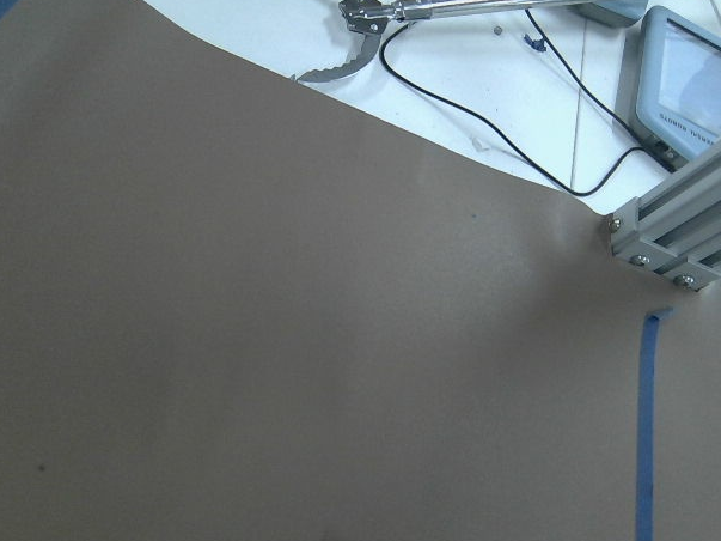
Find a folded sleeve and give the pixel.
not in frame
Point to an aluminium post.
x=674, y=241
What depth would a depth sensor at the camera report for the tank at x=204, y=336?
not visible
